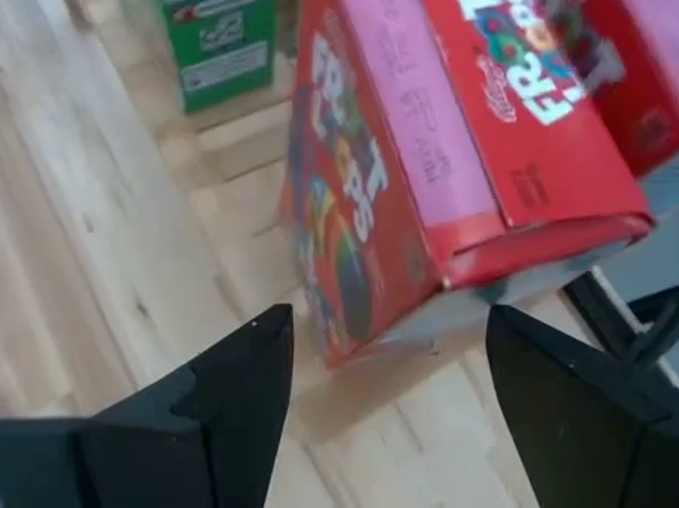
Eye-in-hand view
**Measure how far the green box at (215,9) is from the gripper's fingertips. Report lengths in metres. Answer in a sentence.**
The straight-line distance between the gripper tips and the green box is 0.12m.

